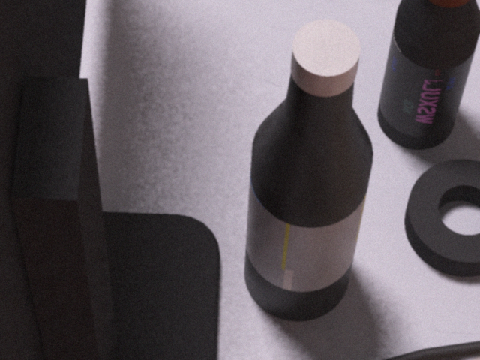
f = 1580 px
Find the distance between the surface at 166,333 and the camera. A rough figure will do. Roughly 87 centimeters.
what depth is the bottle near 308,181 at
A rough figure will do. Roughly 75 centimeters.
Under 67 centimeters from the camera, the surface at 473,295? No.
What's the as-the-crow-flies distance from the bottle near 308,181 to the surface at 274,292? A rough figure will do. Roughly 12 centimeters.
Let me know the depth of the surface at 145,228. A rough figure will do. Roughly 90 centimeters.
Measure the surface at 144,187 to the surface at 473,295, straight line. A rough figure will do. Roughly 20 centimeters.
